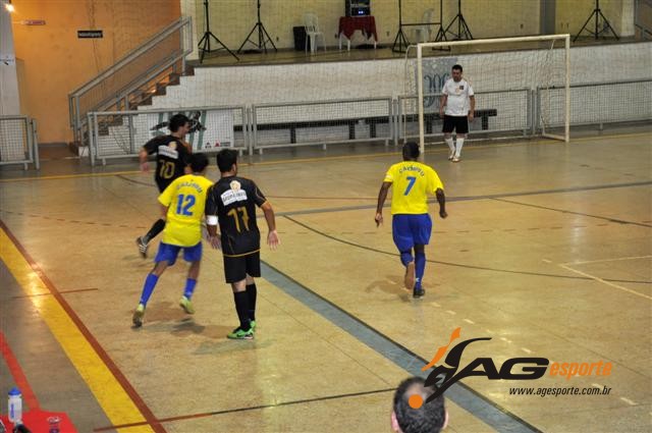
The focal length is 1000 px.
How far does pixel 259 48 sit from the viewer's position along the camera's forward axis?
2995cm

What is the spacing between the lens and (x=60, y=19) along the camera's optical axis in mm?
28031

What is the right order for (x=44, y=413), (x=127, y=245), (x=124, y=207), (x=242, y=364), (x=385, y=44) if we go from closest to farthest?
1. (x=44, y=413)
2. (x=242, y=364)
3. (x=127, y=245)
4. (x=124, y=207)
5. (x=385, y=44)

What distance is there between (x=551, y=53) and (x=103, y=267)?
695 inches

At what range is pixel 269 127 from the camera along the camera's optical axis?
25453 millimetres

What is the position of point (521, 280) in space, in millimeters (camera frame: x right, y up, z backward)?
(2241, -737, -11500)

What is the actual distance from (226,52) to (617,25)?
469 inches

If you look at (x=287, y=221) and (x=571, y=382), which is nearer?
(x=571, y=382)

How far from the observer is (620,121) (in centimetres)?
2708

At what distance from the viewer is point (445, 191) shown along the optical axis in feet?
58.7

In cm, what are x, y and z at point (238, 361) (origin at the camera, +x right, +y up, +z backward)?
(-79, -131, -909)

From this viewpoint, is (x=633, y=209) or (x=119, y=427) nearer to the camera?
(x=119, y=427)

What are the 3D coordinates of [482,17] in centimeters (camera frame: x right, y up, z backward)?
(516, 655, -3300)

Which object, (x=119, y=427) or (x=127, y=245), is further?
(x=127, y=245)

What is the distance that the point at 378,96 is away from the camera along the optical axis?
26.1 m

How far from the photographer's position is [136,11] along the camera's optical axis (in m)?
28.6

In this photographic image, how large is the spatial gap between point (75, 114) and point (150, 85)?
2.35 metres

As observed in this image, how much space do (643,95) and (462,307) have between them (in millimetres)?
18949

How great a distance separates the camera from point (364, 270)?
12.3m

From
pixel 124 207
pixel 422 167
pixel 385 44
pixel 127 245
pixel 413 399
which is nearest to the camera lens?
pixel 413 399

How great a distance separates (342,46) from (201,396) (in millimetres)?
24090

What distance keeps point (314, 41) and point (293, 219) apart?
1506 cm

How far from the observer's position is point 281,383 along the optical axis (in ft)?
27.7
